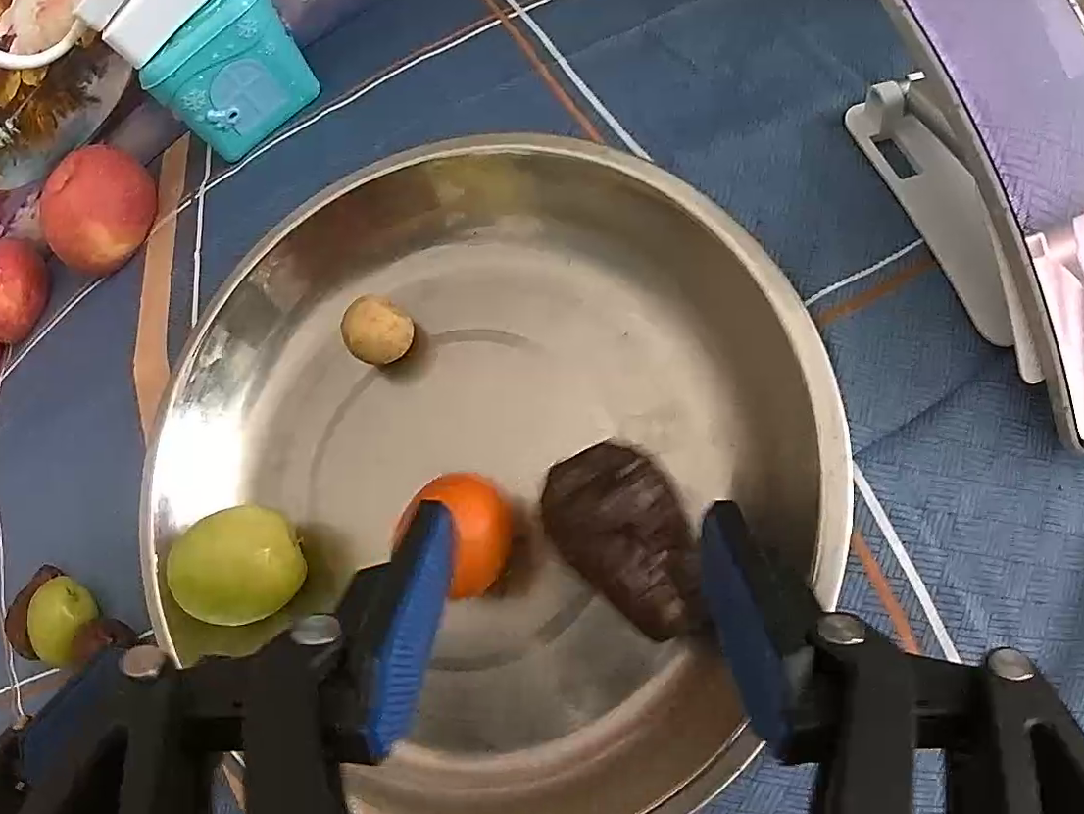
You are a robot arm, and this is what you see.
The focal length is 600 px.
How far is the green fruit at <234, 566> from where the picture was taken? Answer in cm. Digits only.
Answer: 15.5
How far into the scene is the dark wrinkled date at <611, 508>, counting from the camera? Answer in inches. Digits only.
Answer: 5.4
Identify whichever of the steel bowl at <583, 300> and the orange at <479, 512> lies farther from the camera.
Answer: steel bowl
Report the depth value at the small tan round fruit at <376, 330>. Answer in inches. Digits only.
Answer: 7.5
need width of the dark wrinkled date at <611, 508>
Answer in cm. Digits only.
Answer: 2.9
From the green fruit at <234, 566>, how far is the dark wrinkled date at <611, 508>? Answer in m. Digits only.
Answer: 0.116
